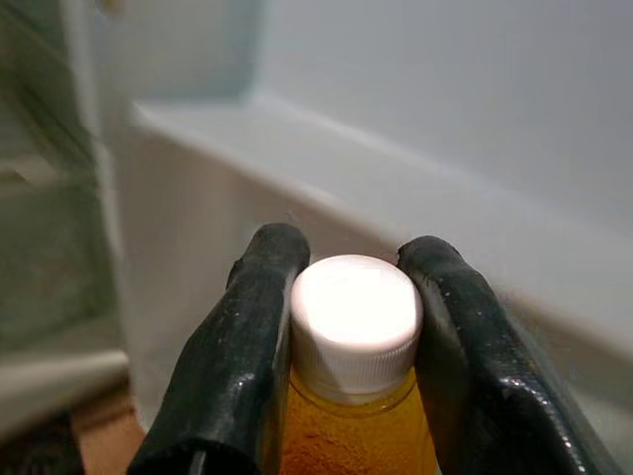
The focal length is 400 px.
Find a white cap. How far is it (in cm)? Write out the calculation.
Location: (354, 304)
Edges: (356, 255), (356, 404)
Size in the image = 404 - 255 = 149 px
Actual size ≈ 3.0 cm
Distance from the camera = focal length * actual size / size in the image = 400 * 3.0 / 149 = 8.1 cm
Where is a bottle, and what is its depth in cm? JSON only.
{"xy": [354, 415], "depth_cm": 7.9}
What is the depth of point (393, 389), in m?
0.077
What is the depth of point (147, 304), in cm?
29.2
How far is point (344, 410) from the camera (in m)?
0.079
